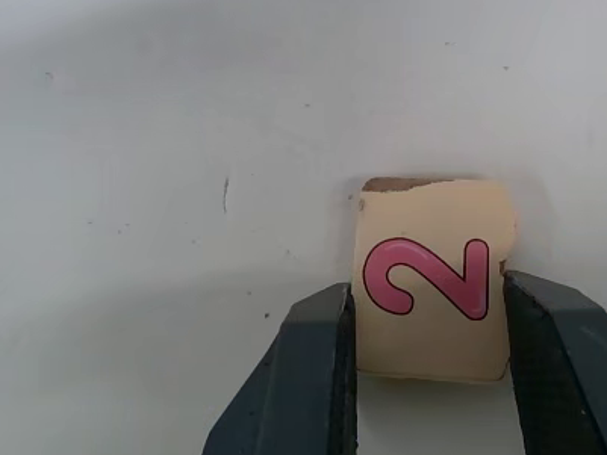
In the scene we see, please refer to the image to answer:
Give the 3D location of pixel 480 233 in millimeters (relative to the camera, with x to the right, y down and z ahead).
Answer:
(30, 1, 97)

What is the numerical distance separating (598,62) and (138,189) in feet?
0.31

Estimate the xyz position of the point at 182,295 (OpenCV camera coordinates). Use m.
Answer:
(-0.021, 0.012, 0.110)

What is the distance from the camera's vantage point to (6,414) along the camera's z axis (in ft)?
0.35

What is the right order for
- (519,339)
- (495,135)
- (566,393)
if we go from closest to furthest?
(566,393), (519,339), (495,135)

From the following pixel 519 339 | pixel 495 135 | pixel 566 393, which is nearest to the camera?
pixel 566 393

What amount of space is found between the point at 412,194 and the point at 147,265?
0.05m

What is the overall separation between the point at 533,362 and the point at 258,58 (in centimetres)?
8.0

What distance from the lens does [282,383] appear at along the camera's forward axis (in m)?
0.07

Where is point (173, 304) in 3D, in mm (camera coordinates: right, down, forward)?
(-23, 14, 110)

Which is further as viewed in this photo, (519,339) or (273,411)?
(519,339)

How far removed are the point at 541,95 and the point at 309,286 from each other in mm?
59

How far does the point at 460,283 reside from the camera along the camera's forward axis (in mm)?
95

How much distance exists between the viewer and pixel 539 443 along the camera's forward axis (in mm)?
78

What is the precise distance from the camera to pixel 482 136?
0.11 m

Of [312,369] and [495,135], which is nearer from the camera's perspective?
[312,369]

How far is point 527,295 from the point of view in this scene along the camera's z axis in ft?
0.28

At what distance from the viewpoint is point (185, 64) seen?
12.5 centimetres

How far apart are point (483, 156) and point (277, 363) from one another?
6.1 centimetres

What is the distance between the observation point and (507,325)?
0.305ft

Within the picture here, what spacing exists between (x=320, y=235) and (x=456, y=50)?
4.8 centimetres

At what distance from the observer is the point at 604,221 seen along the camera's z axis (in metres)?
0.10
